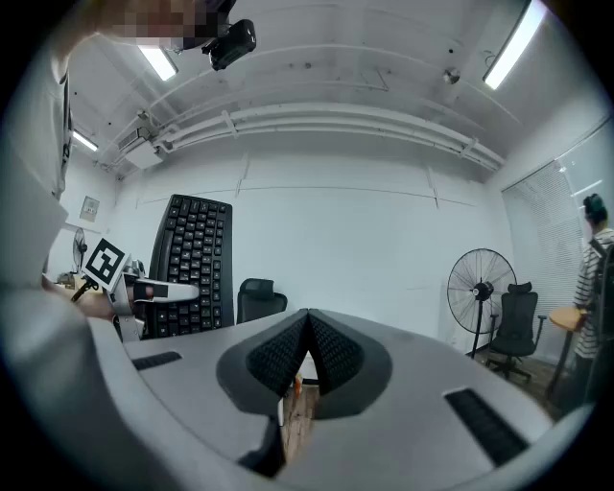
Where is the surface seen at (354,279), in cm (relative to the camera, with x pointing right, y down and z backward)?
(41.7, 34.2, -126.6)

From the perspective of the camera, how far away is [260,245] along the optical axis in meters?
1.346

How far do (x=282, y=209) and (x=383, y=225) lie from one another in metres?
1.005

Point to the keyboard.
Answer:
(191,265)

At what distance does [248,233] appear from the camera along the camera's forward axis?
1.372 metres

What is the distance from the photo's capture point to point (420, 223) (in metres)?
1.310

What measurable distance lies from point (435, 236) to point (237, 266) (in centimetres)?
209.1

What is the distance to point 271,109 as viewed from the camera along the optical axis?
3.969 ft

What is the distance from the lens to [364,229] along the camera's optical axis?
1.332 m

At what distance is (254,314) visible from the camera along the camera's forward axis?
3.721 feet

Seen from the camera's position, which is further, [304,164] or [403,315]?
[304,164]

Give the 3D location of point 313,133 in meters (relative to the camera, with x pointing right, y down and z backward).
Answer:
(0.055, -1.334, -1.538)

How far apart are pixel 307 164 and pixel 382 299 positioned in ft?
5.150

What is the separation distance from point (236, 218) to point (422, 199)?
2.044 metres

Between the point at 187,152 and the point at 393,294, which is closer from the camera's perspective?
the point at 393,294

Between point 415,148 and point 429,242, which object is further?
point 415,148

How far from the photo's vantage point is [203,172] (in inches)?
59.47

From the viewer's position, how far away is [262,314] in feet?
3.698
